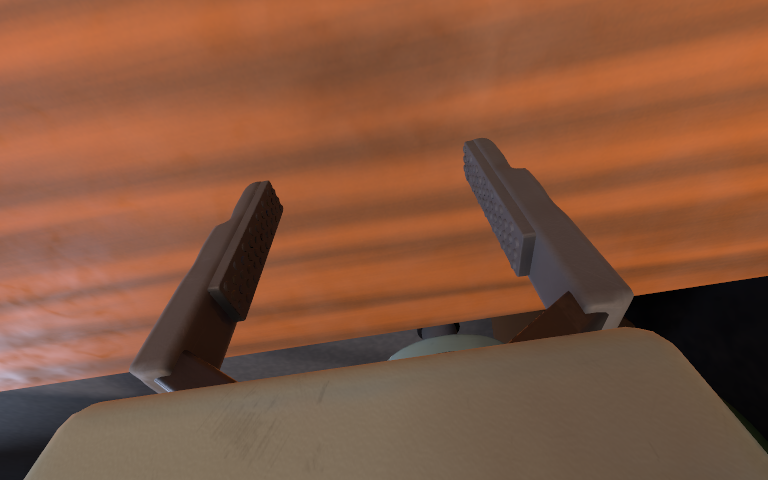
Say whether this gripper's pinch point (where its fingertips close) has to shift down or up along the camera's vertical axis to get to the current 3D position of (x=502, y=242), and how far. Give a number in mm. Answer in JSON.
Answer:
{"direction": "down", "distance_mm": 27}

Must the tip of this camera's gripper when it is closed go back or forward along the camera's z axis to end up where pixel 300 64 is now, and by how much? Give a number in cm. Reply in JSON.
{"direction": "forward", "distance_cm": 3.3}

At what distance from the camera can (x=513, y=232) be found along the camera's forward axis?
3.32 inches

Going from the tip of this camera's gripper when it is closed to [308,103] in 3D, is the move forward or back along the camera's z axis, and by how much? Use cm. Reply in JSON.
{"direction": "forward", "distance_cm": 4.6}

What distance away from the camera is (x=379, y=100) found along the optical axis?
17.9 cm

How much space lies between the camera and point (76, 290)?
26.6 cm

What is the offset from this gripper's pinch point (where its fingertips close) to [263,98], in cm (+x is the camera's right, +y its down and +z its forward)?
(-6.1, -5.3, 4.3)

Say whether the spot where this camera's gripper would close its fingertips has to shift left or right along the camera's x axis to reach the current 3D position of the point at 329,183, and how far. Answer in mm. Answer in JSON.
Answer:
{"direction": "left", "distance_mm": 31}

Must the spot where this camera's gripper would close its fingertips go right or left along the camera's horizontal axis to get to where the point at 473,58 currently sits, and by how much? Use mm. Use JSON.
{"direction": "right", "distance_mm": 55}

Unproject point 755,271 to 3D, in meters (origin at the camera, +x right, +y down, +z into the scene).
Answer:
(0.355, 0.030, 0.296)

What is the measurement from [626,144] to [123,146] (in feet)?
1.04

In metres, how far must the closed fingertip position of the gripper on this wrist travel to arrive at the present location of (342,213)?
0.10

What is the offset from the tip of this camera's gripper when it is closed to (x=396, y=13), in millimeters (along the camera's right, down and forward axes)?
(13, -85, 21)

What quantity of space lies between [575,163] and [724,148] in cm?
10.0

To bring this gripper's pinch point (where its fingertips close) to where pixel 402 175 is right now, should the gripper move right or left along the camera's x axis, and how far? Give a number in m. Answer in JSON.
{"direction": "right", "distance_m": 0.019}

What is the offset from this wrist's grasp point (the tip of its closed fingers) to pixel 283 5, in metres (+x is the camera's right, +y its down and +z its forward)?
(-0.041, -0.086, 0.017)

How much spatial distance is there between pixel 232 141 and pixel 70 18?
8.4 cm

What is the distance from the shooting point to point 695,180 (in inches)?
8.88

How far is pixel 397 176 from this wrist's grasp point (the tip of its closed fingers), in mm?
82

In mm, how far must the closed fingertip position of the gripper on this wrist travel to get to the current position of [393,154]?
75
